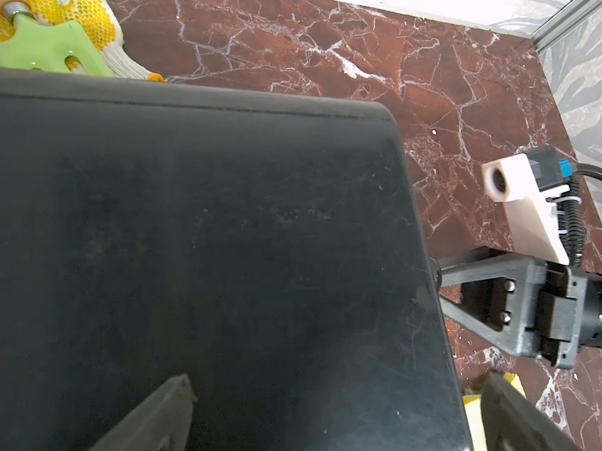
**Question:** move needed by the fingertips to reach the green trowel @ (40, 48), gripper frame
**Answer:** It's 23.9 cm to the left, 7.9 cm up and 22.8 cm forward.

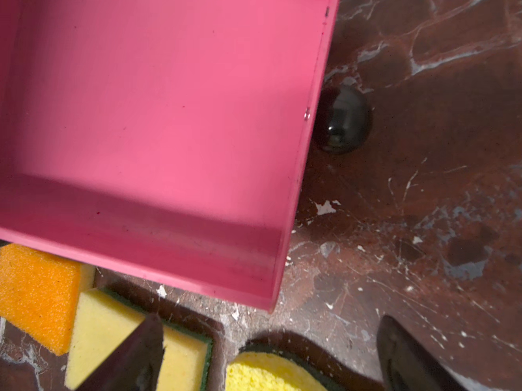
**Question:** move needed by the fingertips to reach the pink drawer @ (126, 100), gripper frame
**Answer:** It's 8.0 cm to the left, 5.6 cm up and 8.8 cm forward.

